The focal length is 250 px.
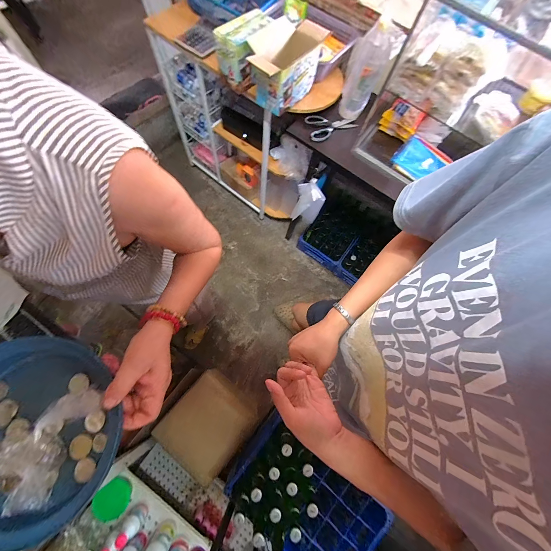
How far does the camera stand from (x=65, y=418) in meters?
0.294

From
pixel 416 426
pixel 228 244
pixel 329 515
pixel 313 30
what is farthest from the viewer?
pixel 228 244

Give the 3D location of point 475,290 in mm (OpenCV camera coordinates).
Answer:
(181, 14, 224)

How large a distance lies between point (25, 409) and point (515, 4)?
1.185m

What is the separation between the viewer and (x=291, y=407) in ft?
1.137

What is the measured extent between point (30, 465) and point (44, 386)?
8.3 cm

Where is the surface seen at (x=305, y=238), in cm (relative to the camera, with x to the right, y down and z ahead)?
(18.1, -22.3, 147.4)

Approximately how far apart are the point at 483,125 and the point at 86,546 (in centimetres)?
149.1

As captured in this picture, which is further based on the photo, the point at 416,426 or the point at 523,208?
the point at 416,426

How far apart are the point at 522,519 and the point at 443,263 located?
8.40 inches

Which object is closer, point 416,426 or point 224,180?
point 416,426

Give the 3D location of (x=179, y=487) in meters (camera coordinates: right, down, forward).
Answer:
(-0.392, 0.869, 1.016)

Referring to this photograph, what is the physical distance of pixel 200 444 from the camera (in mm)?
936

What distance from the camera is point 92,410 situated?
0.305 metres

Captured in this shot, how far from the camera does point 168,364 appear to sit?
31.8 centimetres

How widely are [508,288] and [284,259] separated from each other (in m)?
1.341

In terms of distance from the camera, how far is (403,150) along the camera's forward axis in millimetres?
846

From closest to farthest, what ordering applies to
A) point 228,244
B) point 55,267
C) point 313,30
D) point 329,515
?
point 55,267, point 329,515, point 313,30, point 228,244

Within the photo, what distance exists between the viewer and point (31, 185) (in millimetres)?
248

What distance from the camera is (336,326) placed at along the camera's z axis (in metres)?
0.424

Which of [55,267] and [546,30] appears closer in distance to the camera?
[55,267]

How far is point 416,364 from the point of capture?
29.3cm

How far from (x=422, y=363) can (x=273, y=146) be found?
1146mm
